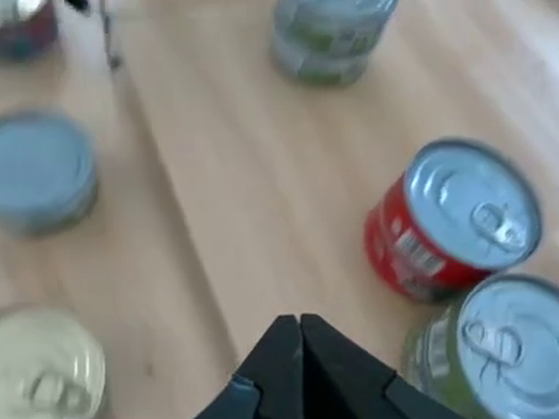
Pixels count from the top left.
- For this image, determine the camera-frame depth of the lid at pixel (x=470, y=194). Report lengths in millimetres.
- 274 mm
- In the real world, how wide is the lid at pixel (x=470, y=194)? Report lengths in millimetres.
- 84 mm
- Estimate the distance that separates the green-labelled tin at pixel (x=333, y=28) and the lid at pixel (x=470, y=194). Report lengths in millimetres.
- 156 mm
